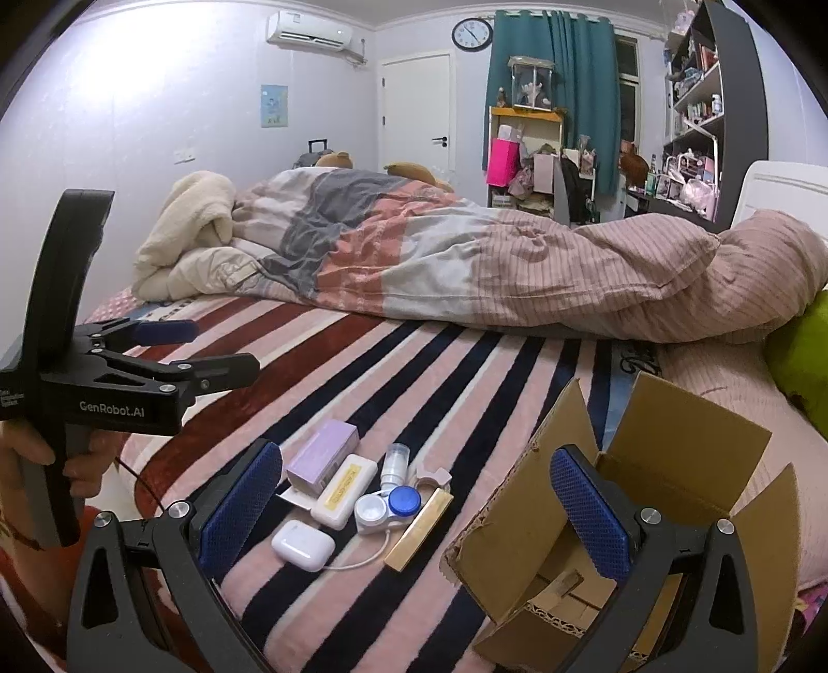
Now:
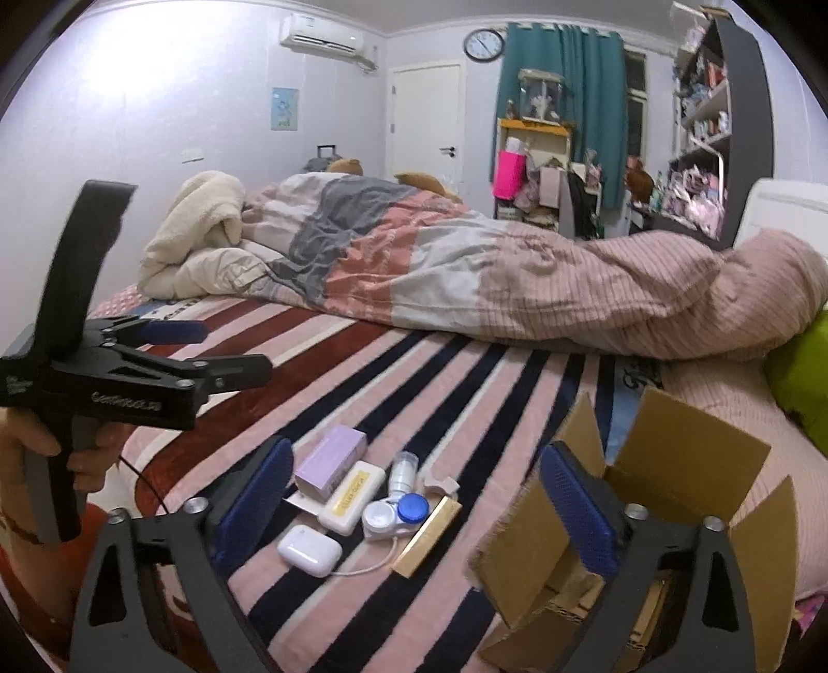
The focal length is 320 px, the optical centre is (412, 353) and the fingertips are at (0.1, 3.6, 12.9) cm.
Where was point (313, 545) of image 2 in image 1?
[306, 540]
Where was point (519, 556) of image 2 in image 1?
[502, 551]
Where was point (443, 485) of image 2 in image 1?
[435, 476]
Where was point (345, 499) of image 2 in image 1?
[337, 493]
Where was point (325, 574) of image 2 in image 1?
[318, 569]
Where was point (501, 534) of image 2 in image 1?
[479, 529]
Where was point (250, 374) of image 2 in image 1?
[235, 374]
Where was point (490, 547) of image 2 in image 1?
[467, 543]
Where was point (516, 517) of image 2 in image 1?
[494, 511]
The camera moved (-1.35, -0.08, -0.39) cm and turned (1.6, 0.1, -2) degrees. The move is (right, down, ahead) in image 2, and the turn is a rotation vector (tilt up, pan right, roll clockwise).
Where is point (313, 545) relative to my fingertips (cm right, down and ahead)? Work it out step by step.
Match in image 1: (306, 540)
Lens distortion: too large to triangulate
Estimated depth ≈ 23.2 cm
Right of the camera ≈ -8.6 cm
Down from the camera ≈ 16.7 cm
Offset = (right, down, depth) - fingertips = (-8.6, 16.7, 23.2) - (0.1, 3.6, 12.9) = (-8.7, 13.1, 10.3) cm
Between the fingers? no
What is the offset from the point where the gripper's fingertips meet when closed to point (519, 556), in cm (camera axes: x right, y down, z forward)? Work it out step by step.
Match in image 1: (502, 551)
Lens distortion: too large to triangulate
Estimated depth ≈ 12.5 cm
Right of the camera ≈ 5.1 cm
Down from the camera ≈ 9.7 cm
Offset = (right, down, depth) - fingertips = (5.1, 9.7, 12.5) - (0.1, 3.6, 12.9) = (5.0, 6.1, -0.4) cm
Between the fingers? no
